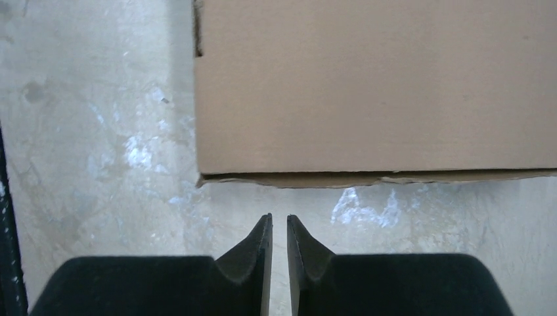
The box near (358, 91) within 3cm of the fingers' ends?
No

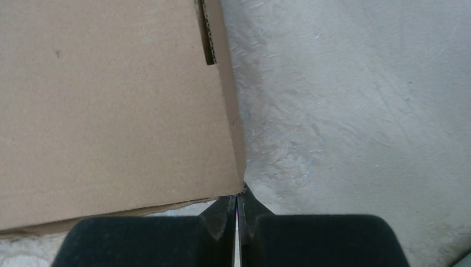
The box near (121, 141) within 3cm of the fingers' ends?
No

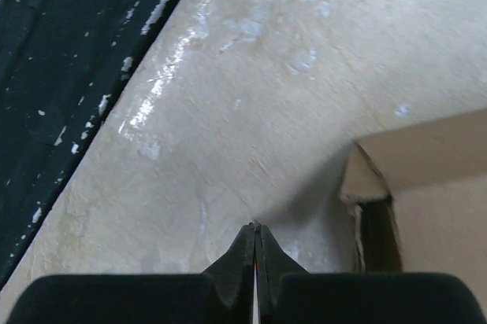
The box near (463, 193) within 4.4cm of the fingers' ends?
No

